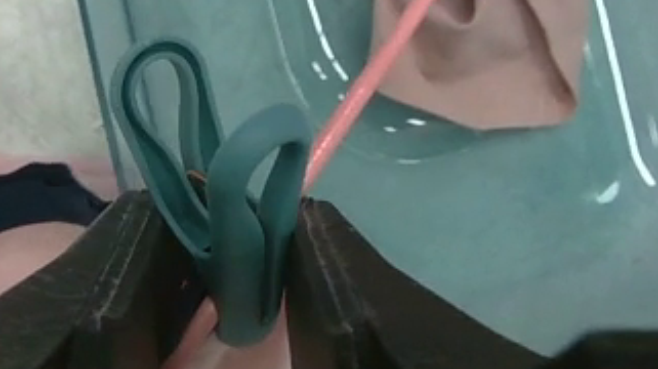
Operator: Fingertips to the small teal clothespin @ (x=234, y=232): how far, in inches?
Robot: 1.0 in
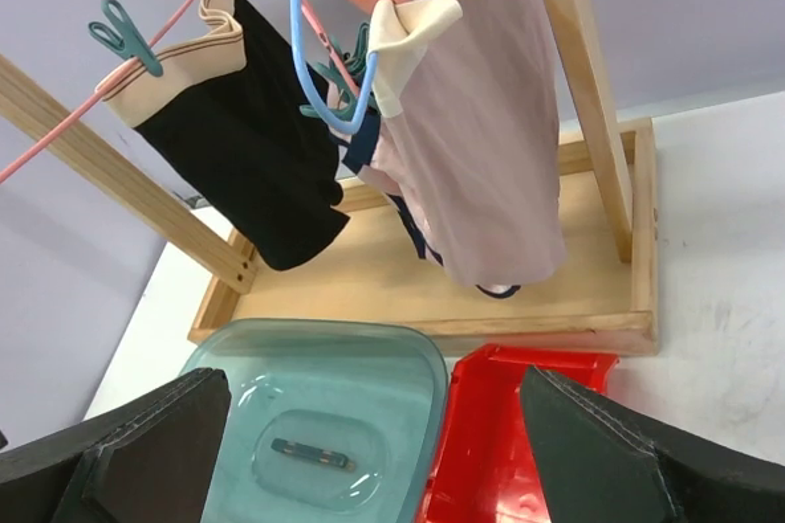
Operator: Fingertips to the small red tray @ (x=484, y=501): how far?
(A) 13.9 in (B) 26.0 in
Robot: (A) 13.9 in
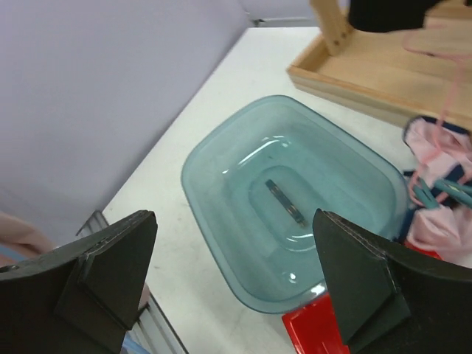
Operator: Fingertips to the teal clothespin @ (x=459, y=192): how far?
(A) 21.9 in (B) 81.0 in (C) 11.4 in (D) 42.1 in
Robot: (C) 11.4 in
